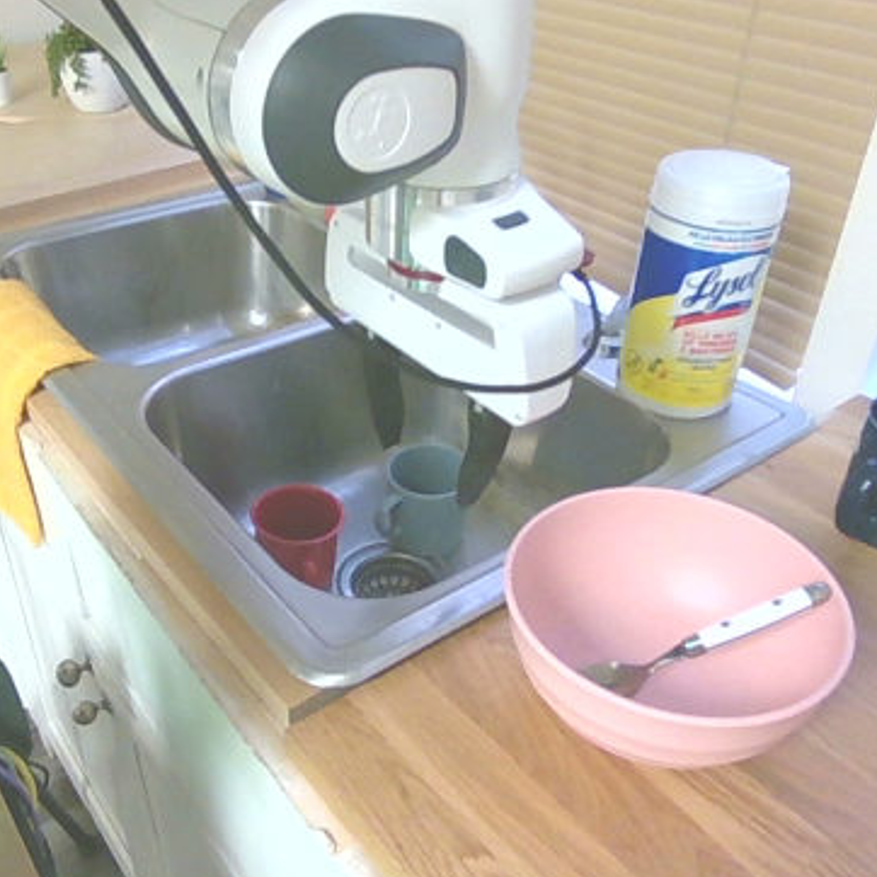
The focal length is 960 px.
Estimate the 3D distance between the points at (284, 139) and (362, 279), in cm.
20.4
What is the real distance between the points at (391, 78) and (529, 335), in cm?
15.4
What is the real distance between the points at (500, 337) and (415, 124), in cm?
13.4
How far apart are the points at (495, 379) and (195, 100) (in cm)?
21.9
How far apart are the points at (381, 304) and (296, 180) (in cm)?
18.3
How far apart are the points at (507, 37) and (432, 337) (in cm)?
17.6
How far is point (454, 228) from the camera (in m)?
0.506
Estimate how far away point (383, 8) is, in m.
0.425
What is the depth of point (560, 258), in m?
0.504
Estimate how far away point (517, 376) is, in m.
0.522
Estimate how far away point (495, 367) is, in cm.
54.0
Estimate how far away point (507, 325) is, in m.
0.508
